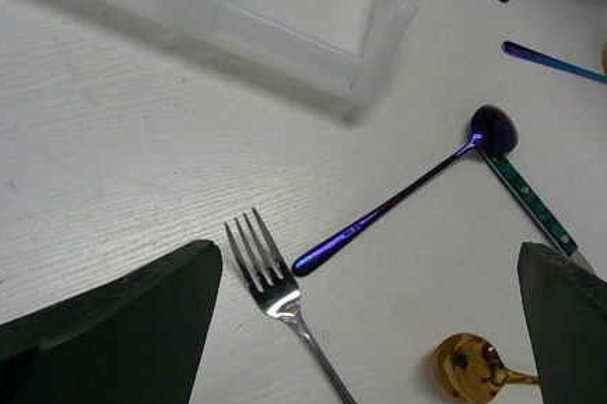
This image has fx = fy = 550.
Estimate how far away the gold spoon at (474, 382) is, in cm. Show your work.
True size: about 3.8 cm
Opposite edges: (462, 400), (497, 352)
Size in pixels = sqrt((497 - 462)^2 + (400 - 352)^2) = 59 px
Depth = focal length * true size / size in pixels = 550 * 3.8 / 59 = 35.4 cm
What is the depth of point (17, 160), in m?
0.30
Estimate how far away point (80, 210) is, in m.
0.30
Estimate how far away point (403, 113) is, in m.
0.40
